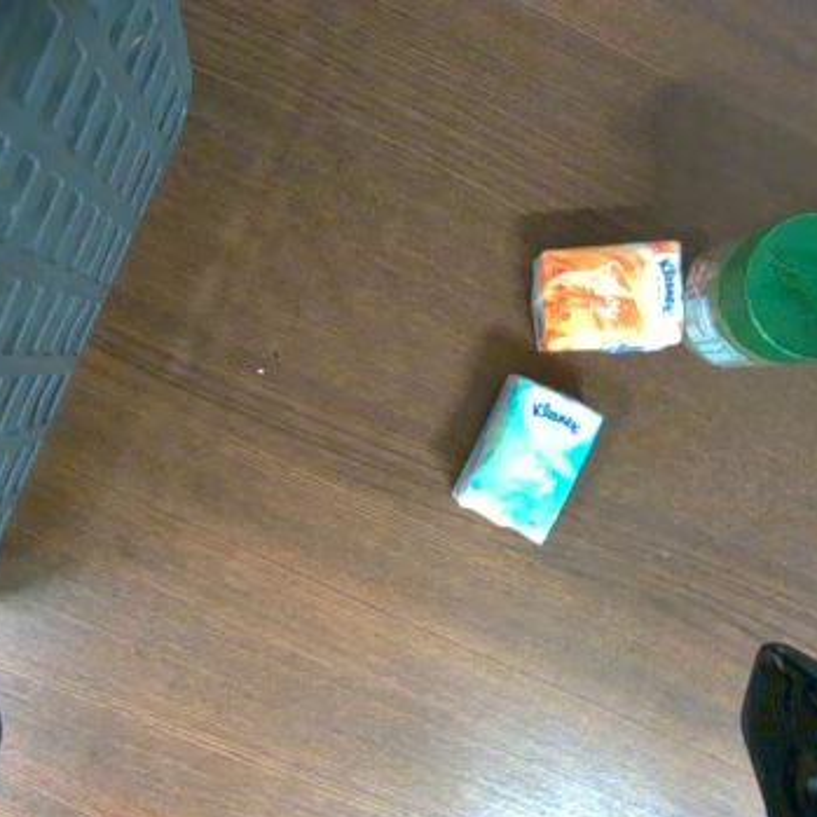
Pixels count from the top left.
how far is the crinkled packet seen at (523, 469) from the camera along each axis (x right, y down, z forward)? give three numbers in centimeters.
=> [7.5, 2.4, 39.2]
